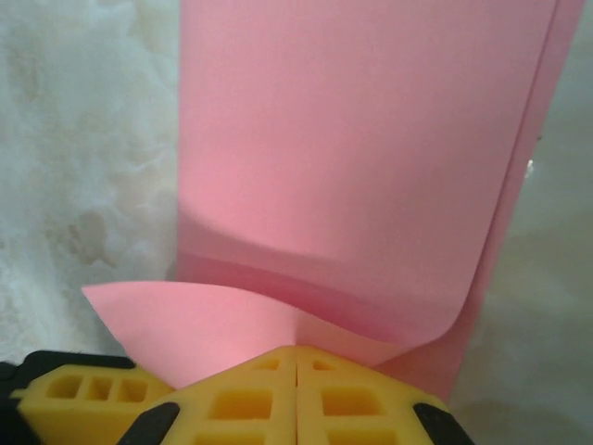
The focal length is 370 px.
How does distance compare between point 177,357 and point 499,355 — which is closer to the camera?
point 499,355

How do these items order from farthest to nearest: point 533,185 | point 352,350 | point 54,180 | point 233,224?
point 54,180, point 233,224, point 352,350, point 533,185

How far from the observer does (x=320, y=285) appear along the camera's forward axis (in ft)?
0.305

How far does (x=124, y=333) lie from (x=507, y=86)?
13.8 cm

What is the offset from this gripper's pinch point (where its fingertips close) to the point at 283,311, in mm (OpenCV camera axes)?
(-4, -13, 2)

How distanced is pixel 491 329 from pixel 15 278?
0.997 feet

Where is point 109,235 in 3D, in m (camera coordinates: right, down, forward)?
(-0.082, 0.004, 0.158)

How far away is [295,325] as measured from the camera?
0.307 feet

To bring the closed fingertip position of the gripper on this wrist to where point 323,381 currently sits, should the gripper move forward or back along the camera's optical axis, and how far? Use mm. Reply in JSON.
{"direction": "back", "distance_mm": 22}

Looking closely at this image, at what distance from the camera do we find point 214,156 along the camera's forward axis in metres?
0.108

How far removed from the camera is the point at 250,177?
0.100 meters

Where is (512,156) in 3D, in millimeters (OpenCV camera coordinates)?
(38, -12, 64)

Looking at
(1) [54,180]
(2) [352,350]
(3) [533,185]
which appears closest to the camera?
(3) [533,185]

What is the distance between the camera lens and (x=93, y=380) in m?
0.131

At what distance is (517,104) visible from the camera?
62 mm

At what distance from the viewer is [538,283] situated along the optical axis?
65 millimetres

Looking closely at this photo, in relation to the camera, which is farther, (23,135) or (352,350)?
(23,135)

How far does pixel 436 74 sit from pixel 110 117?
4.76 inches

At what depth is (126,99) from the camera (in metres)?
0.130

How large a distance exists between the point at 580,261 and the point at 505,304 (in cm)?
1.5

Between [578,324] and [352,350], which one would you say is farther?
[352,350]

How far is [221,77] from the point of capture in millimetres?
100

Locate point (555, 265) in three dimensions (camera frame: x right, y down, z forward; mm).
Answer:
(45, 7, 63)

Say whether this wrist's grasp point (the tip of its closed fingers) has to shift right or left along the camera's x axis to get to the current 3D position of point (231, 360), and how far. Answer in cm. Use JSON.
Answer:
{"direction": "left", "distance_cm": 2.0}

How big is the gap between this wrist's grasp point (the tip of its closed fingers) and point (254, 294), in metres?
0.022

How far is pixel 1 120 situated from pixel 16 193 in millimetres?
43

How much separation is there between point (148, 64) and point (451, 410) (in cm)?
13.1
